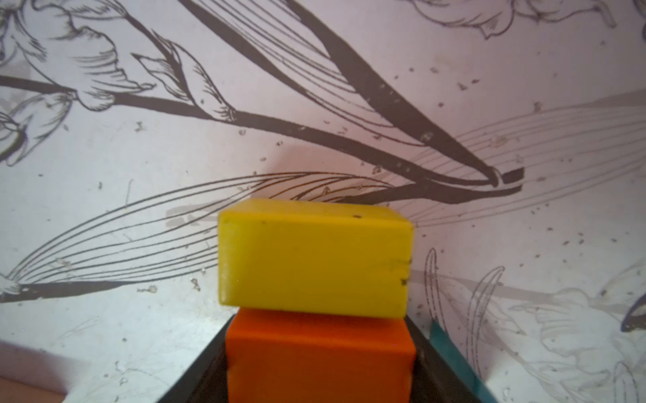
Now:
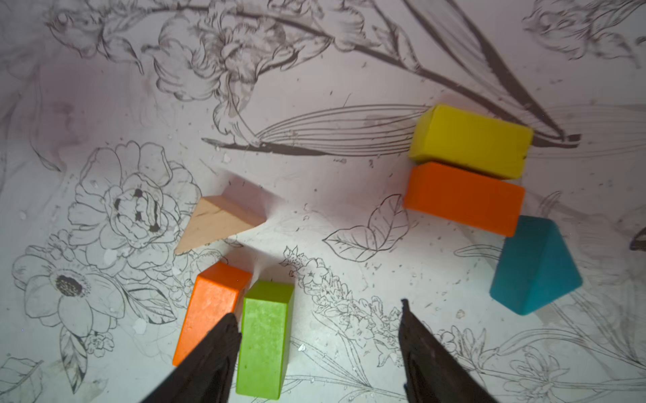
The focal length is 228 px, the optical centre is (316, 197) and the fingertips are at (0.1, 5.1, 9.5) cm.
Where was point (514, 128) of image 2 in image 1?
[378, 227]
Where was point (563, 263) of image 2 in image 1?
out of view
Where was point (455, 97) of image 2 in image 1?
[302, 149]
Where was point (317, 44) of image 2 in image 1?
[52, 108]
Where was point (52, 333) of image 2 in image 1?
out of view
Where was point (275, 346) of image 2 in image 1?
out of view
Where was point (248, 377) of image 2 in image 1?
out of view
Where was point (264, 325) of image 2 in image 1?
out of view
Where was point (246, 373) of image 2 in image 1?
out of view
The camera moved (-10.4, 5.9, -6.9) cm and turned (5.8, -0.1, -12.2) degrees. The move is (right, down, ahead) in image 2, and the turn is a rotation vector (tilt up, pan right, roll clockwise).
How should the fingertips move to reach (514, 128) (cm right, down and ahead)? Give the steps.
Match in image 1: (378, 227)
Lens distortion: small
With the camera's turn undone = (378, 227) rotated by (-5.8, 0.1, 12.2) degrees = (369, 264)
Shift in x = 369 - 514 = -145 px
Pixels from centre = 369 - 316 = 53 px
Depth = (focal length × move right - pixels from centre × move ahead) / shift = (228 × (-10.4) - 53 × (-6.9)) / (-145) = (-2371.2 - (-365.7)) / (-145) = -2005.5 / (-145) = 13.8 cm
Right of the camera ≈ 12.0 cm
Down from the camera ≈ -3.9 cm
Offset = (right, down, depth) - fingertips = (12.0, -3.9, 13.8) - (0.1, 5.1, 9.5) = (11.9, -9.0, 4.3) cm
Between the fingers? no
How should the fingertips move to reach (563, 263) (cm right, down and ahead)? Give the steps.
Match in image 1: out of view, so can't triangulate
Estimated depth ≈ 13.9 cm
Right of the camera ≈ 15.1 cm
Down from the camera ≈ 3.8 cm
Offset = (right, down, depth) - fingertips = (15.1, 3.8, 13.9) - (0.1, 5.1, 9.5) = (15.0, -1.3, 4.4) cm
Between the fingers? no
